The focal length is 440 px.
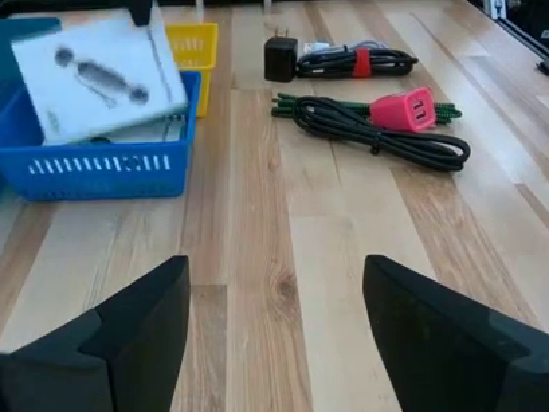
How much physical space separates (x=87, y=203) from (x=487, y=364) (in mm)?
320

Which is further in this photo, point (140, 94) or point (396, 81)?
point (396, 81)

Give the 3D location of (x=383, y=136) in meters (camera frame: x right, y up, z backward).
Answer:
(0.091, 0.059, -0.372)

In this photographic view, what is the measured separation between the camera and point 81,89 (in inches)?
12.38

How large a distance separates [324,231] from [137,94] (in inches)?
6.85

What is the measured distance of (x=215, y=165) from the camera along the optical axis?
0.368m

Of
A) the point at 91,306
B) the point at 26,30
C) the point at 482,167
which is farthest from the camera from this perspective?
the point at 26,30

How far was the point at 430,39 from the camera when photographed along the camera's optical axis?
0.578m

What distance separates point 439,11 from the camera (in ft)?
2.160

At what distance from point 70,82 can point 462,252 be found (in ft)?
0.999

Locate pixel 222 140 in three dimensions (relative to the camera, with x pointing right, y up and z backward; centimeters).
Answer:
(-4.9, 6.1, -39.8)

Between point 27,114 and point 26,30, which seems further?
point 26,30

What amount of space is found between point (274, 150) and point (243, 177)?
1.81 inches

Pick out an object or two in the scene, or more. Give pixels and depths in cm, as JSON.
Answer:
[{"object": "small blue tray", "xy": [98, 167], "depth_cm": 30.3}, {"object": "white card", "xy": [95, 73], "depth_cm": 31.8}]

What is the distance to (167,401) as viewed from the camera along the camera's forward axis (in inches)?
3.38

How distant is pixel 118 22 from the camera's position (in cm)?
32.3

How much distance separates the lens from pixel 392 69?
0.493m

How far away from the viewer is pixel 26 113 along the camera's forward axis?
1.117 feet
